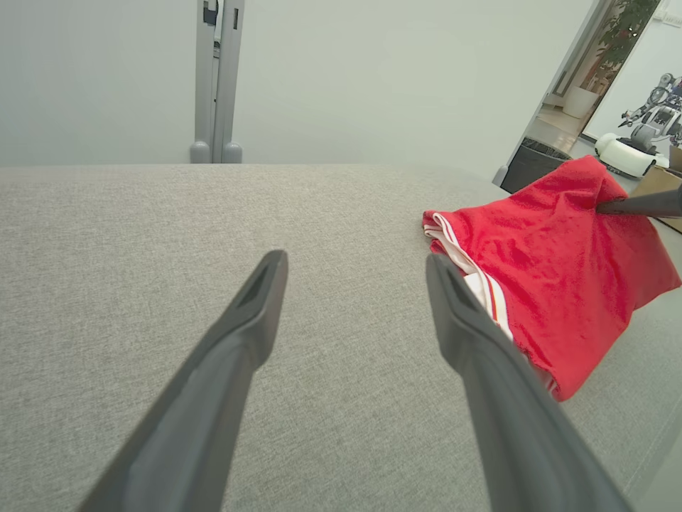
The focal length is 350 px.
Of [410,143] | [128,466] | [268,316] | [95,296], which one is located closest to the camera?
[128,466]

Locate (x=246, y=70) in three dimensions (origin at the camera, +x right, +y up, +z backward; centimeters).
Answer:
(-19.5, 38.5, -69.7)

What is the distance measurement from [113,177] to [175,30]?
1.353 ft

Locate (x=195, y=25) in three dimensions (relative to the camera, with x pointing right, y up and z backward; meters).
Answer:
(-0.264, 0.419, -0.606)

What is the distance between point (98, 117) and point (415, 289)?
26.24 inches

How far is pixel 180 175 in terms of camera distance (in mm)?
387

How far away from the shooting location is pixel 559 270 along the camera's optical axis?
1.063 ft

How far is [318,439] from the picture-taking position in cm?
19.8

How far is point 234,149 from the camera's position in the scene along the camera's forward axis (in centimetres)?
78.5

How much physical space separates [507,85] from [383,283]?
1048mm

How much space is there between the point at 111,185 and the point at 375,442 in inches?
12.90

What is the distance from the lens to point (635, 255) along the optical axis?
1.091 ft

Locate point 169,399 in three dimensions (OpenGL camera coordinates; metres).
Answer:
(-0.030, -0.025, -0.062)

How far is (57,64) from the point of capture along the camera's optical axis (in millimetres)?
542

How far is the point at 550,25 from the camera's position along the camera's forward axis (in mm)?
974

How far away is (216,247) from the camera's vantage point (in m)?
0.290

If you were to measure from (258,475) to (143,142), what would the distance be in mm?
713

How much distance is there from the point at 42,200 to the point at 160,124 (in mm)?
465

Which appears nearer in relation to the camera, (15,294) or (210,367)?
(210,367)

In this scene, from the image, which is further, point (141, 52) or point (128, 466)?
point (141, 52)

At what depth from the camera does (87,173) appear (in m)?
0.345

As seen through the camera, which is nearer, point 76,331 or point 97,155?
point 76,331

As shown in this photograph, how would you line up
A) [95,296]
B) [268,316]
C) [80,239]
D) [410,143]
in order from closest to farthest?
[268,316], [95,296], [80,239], [410,143]
